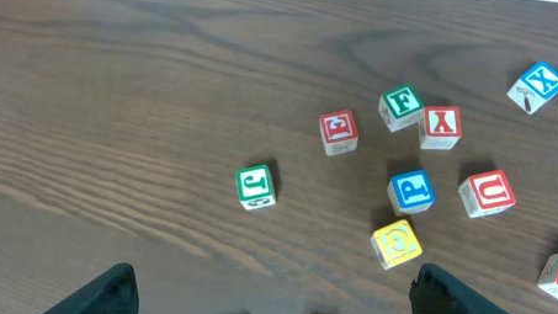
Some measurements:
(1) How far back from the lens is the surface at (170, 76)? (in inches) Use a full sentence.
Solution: The surface at (170, 76) has a depth from the camera of 17.8 inches.
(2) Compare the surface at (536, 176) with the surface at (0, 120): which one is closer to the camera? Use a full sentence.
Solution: From the camera's viewpoint, the closer of the surface at (536, 176) and the surface at (0, 120) is the surface at (536, 176).
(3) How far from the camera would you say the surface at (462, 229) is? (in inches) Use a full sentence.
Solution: The estimated depth of the surface at (462, 229) from the camera is 14.0 inches.
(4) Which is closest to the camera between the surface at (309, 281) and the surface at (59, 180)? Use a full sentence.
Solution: Out of the surface at (309, 281) and the surface at (59, 180), closest to the camera is the surface at (309, 281).
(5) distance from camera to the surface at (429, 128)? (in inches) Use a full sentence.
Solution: Along the camera's viewing axis, the surface at (429, 128) is 14.2 inches out.
